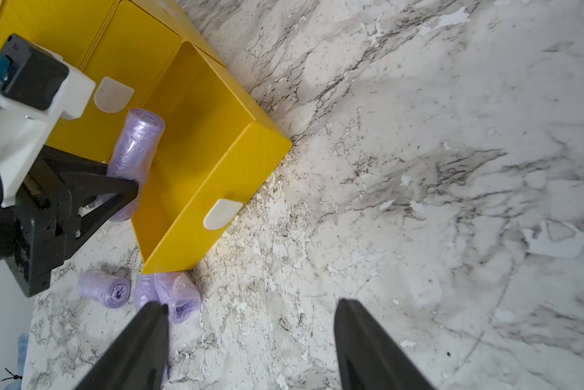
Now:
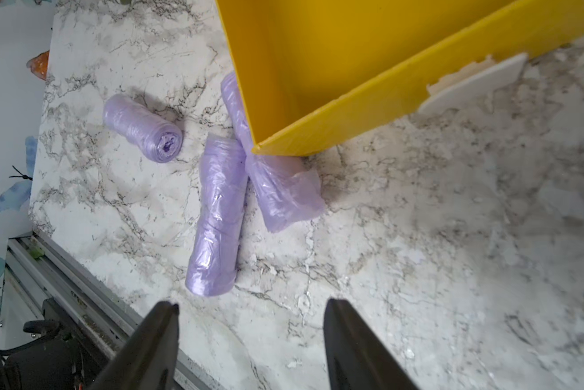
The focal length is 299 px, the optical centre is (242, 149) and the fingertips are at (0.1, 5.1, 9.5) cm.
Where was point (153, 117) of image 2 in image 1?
[110, 277]
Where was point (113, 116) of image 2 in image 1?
[84, 286]
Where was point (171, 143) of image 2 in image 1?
[122, 291]
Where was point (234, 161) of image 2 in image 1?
[151, 286]
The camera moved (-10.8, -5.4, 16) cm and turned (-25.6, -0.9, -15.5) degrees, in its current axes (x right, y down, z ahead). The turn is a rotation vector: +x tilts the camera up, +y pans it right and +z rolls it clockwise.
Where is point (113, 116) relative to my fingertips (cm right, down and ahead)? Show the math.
Same point in image 1: (84, 286)
Lens distortion: small
Without the rotation = (84, 286) rotated by (25.6, 0.9, 15.5) degrees = (88, 103)
Parallax in x = 88 - 113 = -25 px
Pixels from centre = 88 - 242 = -154 px
Depth = (focal length * move right - pixels from centre * move ahead) / parallax = (299 * (-10.8) - (-154) * 16) / (-25) = (-3229.2 - (-2464)) / (-25) = -765.2 / (-25) = 30.6 cm
Right of the camera: about -13.2 cm
Down from the camera: about -3.2 cm
From the fingertips = (right, down, depth) - fingertips = (-13.2, -3.2, 30.6) - (0.1, 5.1, 9.5) = (-13.3, -8.3, 21.1) cm
Between the fingers? no
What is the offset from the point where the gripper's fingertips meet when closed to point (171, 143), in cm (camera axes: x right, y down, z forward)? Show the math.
Same point in image 1: (122, 291)
Lens distortion: small
Without the rotation = (122, 291) rotated by (25.6, 0.9, 15.5) degrees = (123, 117)
Parallax in x = 123 - 171 = -48 px
Pixels from centre = 123 - 242 = -119 px
Depth = (focal length * move right - pixels from centre * move ahead) / parallax = (299 * (-10.8) - (-119) * 16) / (-48) = (-3229.2 - (-1904)) / (-48) = -1325.2 / (-48) = 27.6 cm
Right of the camera = (x - centre x) * depth / focal length = (171 - 242) * 27.6 / 299 = -6.6 cm
Down from the camera = (y - centre y) * depth / focal length = (143 - 149) * 27.6 / 299 = -0.6 cm
From the fingertips = (right, down, depth) - fingertips = (-6.6, -0.6, 27.6) - (0.1, 5.1, 9.5) = (-6.7, -5.7, 18.1) cm
Between the fingers? no
